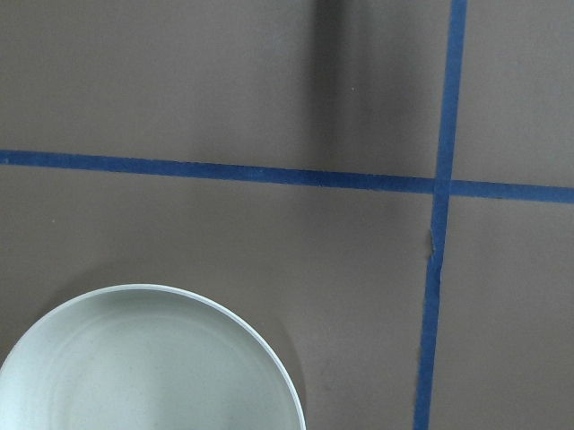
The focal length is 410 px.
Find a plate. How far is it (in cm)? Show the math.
Location: (126, 357)
Edge pixels: (8, 356), (276, 356)
Size in the image = 276 - 8 = 268 px
True size ≈ 16.9 cm
Depth = focal length × true size / size in the image = 410 × 16.9 / 268 = 25.9 cm
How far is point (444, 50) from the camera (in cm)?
26.2
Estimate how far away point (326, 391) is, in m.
0.28
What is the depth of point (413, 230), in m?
0.27
